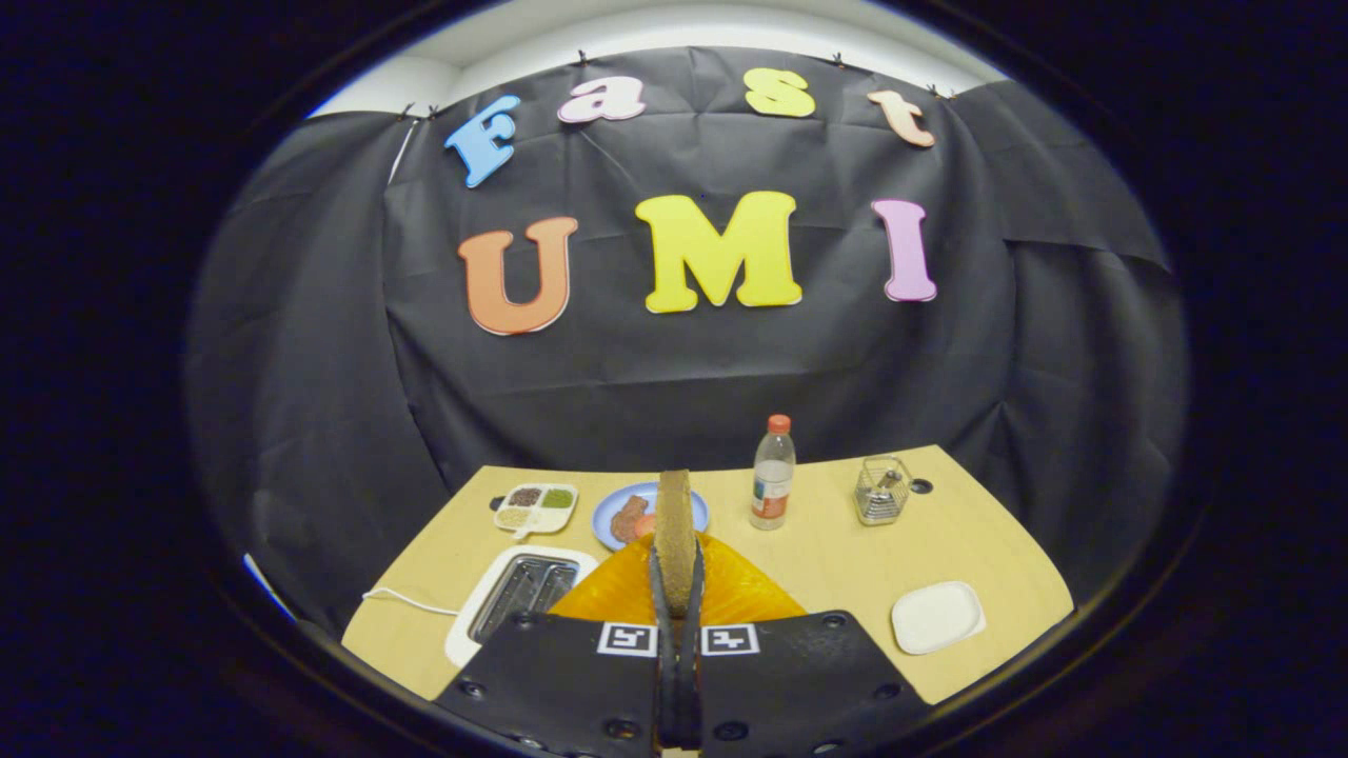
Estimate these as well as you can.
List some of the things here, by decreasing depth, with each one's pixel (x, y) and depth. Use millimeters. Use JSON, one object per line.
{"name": "orange letter", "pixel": [489, 305], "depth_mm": 722}
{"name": "yellow letter", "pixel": [756, 237], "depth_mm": 681}
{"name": "pink letter", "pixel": [909, 281], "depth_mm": 671}
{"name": "blue plate", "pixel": [611, 504], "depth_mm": 602}
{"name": "brown food piece", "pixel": [622, 523], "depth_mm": 542}
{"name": "clear plastic bottle", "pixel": [774, 462], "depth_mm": 479}

